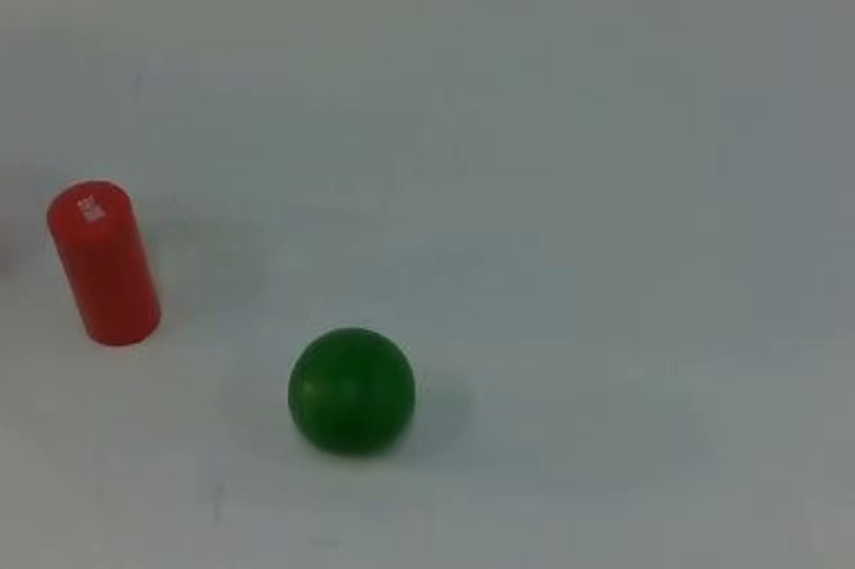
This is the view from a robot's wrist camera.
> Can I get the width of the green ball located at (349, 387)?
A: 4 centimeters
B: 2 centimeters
A
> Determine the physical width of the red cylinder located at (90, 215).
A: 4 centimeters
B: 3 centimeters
B
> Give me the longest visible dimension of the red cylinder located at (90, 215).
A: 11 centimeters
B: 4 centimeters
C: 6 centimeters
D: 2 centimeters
C
